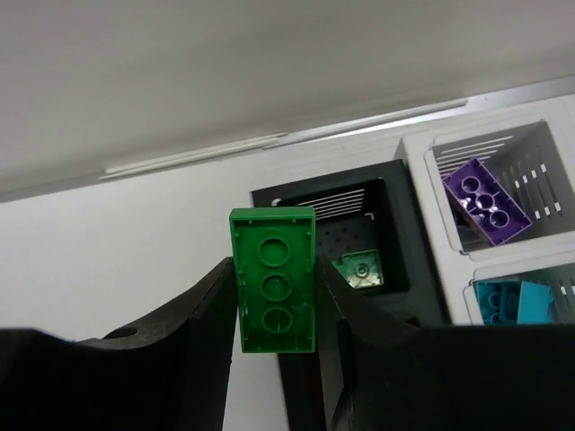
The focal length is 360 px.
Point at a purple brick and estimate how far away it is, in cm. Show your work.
Position in the image: (490, 206)
Endpoints: (457, 170), (514, 236)
Size in pixels = √((514 - 457)² + (236 - 170)²) = 87 px
Real size ≈ 6.3 cm
Distance from the camera = focal length × real size / size in pixels = 360 × 6.3 / 87 = 26.1 cm
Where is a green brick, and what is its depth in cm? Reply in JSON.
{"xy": [272, 238], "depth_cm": 13.3}
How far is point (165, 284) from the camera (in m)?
0.38
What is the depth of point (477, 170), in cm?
26.9
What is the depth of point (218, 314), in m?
0.10
